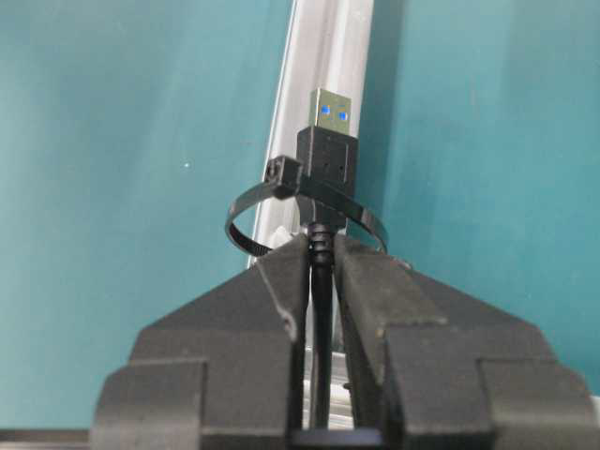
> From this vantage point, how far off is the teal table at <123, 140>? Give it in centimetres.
23.1 cm
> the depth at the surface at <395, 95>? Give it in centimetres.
26.1 cm
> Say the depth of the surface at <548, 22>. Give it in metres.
0.289 m
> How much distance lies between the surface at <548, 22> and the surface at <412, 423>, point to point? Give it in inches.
10.8 in
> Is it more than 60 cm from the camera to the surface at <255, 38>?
Nope
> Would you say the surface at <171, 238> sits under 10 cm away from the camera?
Nope
